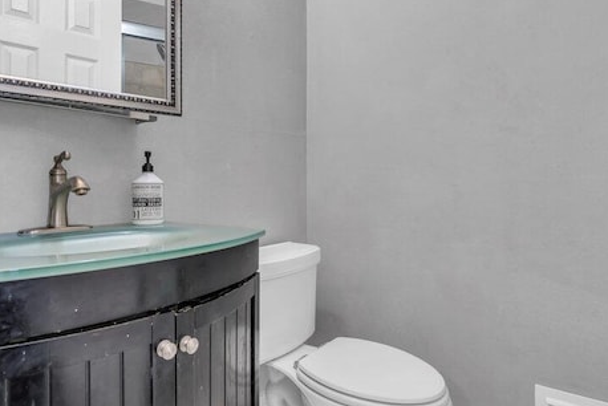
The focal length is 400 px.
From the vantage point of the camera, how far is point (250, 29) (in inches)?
65.0

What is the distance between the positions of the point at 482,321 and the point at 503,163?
581 millimetres

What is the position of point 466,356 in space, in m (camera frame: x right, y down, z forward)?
(0.61, 0.57, 1.56)

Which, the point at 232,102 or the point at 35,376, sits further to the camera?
the point at 232,102

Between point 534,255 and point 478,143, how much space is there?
430 millimetres

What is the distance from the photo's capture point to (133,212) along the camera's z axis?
123cm

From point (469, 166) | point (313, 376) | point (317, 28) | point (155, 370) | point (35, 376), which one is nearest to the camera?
point (35, 376)

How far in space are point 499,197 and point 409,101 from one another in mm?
512

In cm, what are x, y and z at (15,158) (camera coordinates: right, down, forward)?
(-75, -12, 102)

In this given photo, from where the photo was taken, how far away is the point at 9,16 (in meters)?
0.97

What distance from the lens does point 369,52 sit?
175 cm

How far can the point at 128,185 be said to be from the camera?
1255mm

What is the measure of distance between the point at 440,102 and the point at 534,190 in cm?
47

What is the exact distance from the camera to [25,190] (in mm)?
1043

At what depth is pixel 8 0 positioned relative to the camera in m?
0.97

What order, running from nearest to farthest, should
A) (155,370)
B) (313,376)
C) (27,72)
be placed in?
(155,370) < (27,72) < (313,376)

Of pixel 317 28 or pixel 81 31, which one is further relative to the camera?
pixel 317 28

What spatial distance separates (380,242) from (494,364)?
60 cm

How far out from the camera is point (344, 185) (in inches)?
72.7

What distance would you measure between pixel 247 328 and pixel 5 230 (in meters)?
0.67

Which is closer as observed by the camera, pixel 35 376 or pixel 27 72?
pixel 35 376

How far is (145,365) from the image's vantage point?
731mm

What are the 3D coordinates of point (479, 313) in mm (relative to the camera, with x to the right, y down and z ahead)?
(646, 404, 1519)
